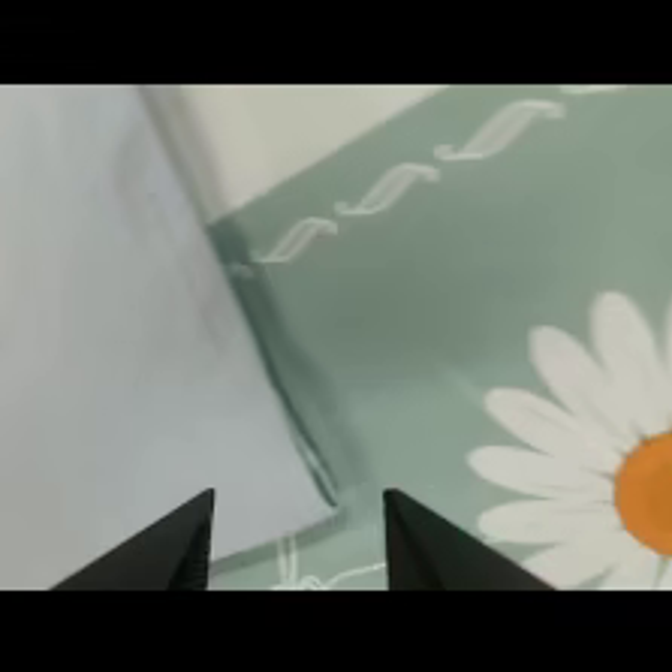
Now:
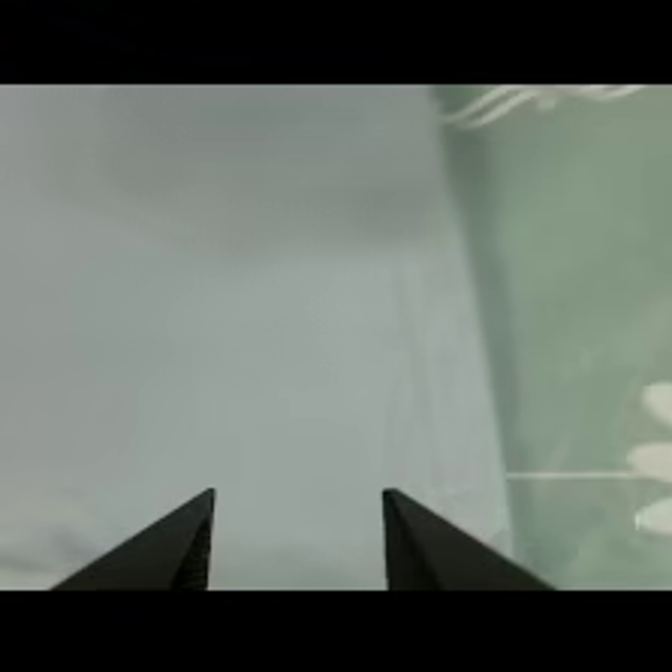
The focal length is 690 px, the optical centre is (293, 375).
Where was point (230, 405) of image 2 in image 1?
hidden
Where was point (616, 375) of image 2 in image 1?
[459, 438]
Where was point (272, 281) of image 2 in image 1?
[179, 412]
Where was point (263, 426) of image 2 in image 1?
hidden
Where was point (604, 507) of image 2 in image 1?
hidden
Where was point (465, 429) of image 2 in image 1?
[357, 516]
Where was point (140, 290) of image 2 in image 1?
[90, 440]
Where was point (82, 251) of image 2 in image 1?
[47, 417]
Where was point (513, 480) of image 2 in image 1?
hidden
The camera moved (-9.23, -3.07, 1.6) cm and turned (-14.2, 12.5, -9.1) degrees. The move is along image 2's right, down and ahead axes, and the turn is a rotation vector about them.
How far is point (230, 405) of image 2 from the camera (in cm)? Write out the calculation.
Match in image 1: hidden, so can't triangulate
Depth by eye ≈ 26.1 cm
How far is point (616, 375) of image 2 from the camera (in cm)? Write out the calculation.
Match in image 1: (459, 438)
Lens distortion: small
Without the rotation = (459, 438) rotated by (14.2, -12.5, 9.1) degrees = (307, 280)
Parallax in x = 307 - 616 = -309 px
Pixels from centre = 307 - 293 = 14 px
Depth = (focal length * move right - pixels from centre * move ahead) / parallax = (690 * (-9.23) - 14 * 1.6) / (-309) = (-6368.7 - 22.4) / (-309) = -6391.1 / (-309) = 20.7 cm
